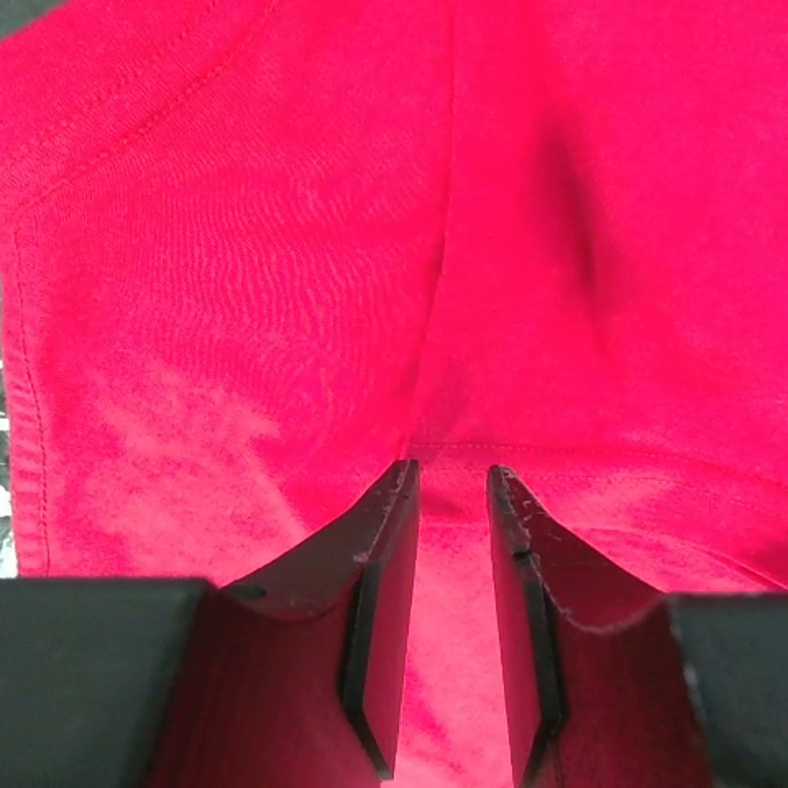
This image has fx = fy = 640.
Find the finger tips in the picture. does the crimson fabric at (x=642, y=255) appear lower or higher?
Higher.

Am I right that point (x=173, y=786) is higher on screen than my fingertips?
No.

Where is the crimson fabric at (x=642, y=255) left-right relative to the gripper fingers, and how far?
Right 1.6 inches.

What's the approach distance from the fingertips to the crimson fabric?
1.2 inches.

